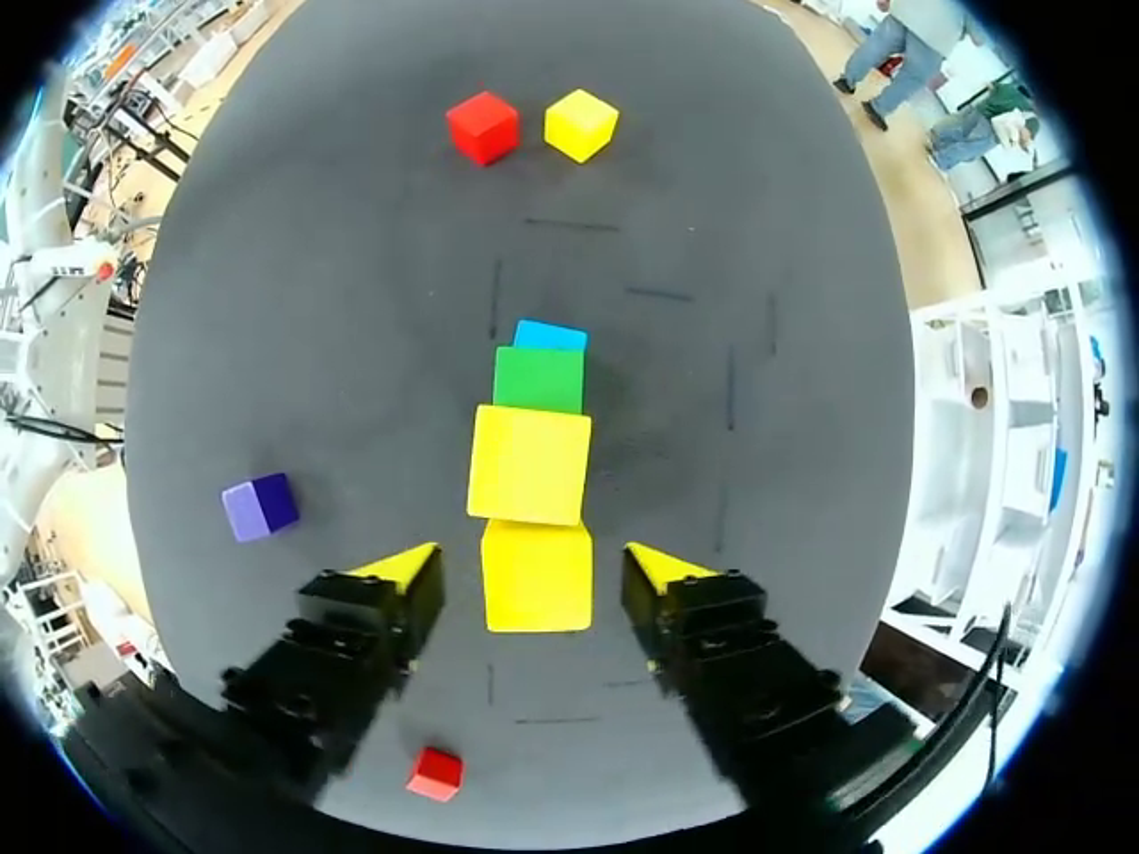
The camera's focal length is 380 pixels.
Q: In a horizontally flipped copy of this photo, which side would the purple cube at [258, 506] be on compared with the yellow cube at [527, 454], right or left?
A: Right
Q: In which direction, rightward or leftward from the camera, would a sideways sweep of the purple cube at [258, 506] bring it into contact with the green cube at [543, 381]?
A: Rightward
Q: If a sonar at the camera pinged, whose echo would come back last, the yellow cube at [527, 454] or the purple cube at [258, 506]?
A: The purple cube
